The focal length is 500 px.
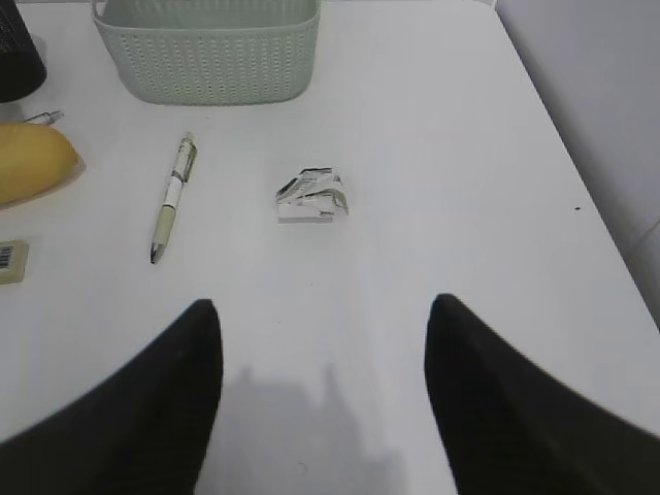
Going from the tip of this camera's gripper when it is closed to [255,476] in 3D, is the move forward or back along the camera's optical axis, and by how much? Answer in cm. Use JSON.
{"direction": "forward", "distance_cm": 18.4}

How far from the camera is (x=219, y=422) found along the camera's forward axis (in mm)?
322

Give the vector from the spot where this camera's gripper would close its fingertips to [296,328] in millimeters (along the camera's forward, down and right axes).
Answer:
(241, 46, -24)

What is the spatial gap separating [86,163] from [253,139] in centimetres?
14.9

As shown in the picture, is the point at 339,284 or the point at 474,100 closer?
the point at 339,284

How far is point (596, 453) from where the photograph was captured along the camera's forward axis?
2.47 inches

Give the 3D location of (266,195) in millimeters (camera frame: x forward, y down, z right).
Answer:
(439, -29, -57)

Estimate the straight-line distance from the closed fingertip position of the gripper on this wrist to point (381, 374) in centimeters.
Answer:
23.7

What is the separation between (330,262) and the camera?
0.398 metres

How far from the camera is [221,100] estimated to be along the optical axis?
50.3 centimetres

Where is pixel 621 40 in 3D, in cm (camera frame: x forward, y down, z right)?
(43.9, -16.2, 24.9)

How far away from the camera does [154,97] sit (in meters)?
0.500

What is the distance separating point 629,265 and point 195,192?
0.378 m

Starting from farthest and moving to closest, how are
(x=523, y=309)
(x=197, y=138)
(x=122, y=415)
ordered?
(x=197, y=138) → (x=523, y=309) → (x=122, y=415)

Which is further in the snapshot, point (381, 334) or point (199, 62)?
point (199, 62)

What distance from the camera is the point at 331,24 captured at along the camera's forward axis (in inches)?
23.82

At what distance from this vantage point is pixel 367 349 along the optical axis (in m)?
0.355

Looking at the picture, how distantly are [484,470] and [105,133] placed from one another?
47.8 cm

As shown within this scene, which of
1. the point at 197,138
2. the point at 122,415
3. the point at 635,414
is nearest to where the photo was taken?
the point at 122,415

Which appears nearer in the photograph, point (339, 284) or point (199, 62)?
point (339, 284)

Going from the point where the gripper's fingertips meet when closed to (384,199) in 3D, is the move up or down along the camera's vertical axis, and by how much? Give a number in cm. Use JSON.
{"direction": "up", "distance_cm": 5.1}

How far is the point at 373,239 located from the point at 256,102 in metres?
0.200

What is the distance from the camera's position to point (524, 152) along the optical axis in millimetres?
481

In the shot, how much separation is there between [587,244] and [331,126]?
0.823 ft

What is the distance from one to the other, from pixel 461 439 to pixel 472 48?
558mm

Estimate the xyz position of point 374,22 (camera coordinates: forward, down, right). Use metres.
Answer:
(0.609, -0.247, 0.051)

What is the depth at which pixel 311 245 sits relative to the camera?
0.407m
